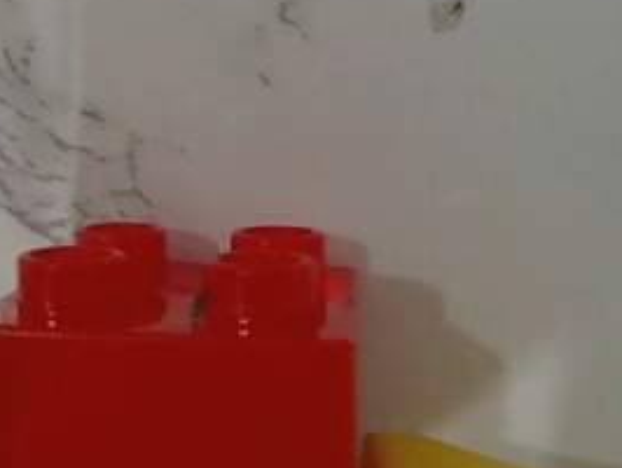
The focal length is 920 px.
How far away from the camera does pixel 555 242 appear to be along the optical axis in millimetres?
98

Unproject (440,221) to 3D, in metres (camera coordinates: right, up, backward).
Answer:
(0.013, 0.002, -0.098)

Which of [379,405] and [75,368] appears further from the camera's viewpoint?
[379,405]

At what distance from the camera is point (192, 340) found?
69 mm

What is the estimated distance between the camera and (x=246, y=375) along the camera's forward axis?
2.73 inches

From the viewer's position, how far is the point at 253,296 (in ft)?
0.231

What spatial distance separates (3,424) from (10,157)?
1.53 inches

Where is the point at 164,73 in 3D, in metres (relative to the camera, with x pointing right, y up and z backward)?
(-0.016, 0.017, -0.098)

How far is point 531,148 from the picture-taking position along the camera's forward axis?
97 millimetres

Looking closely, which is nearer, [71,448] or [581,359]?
[71,448]

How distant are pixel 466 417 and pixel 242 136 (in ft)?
0.122

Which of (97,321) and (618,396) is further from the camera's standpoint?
(618,396)

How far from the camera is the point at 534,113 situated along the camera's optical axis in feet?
0.316

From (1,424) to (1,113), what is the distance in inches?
1.64

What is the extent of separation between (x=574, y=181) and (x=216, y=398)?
0.152 ft

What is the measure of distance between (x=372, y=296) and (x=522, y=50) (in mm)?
30

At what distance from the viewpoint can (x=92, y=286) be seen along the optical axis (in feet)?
0.238

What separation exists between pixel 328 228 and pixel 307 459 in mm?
34

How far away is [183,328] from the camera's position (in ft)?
0.233

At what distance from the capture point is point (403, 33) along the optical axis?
0.315 feet

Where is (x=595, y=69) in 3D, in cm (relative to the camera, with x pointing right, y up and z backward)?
(2.8, 1.7, -9.5)
